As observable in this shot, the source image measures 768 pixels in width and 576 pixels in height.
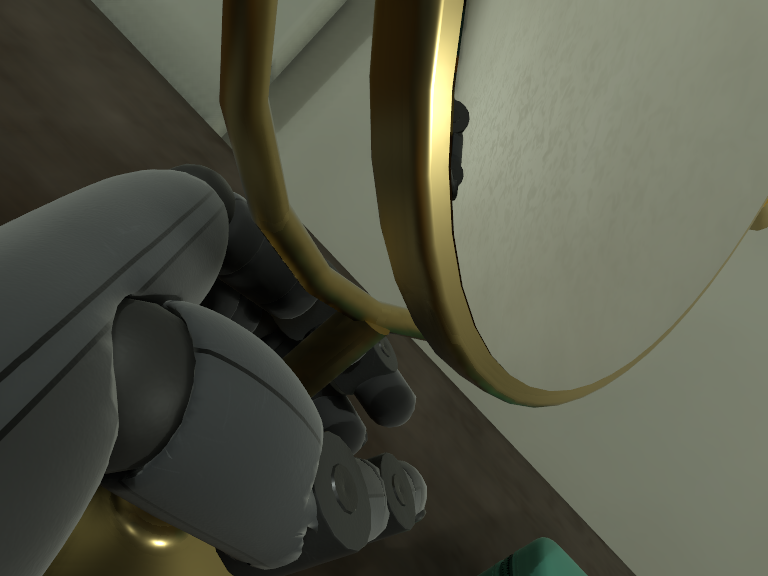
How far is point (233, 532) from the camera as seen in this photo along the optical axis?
9.7 centimetres

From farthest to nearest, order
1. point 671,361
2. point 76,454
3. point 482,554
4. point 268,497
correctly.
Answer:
1. point 671,361
2. point 482,554
3. point 268,497
4. point 76,454

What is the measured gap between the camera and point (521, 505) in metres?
0.412

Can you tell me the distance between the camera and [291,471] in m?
0.097

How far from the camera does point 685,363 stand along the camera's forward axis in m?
0.500

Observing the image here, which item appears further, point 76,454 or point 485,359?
point 485,359

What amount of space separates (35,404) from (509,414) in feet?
1.655

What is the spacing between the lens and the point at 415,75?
68 millimetres

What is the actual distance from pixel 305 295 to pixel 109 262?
0.074m

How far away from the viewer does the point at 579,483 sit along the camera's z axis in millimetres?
548

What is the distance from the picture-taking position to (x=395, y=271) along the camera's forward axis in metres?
0.089

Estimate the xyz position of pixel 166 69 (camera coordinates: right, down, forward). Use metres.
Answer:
(-0.156, -0.157, 0.442)

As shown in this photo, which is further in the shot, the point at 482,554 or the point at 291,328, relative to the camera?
the point at 482,554

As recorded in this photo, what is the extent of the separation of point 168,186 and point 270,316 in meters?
0.069

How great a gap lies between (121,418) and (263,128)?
0.044m

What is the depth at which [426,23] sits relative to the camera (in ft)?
0.213

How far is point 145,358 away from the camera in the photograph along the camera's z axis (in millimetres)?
81

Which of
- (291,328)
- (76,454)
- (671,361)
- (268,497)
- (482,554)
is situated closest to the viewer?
(76,454)

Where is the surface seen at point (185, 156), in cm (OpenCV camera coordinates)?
(-12.0, -7.9, 37.1)

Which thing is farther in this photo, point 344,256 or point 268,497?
point 344,256

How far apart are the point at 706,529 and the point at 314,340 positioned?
0.539 m

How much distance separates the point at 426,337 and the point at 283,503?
35 millimetres

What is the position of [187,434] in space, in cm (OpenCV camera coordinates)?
(-2.7, 2.0, 8.4)
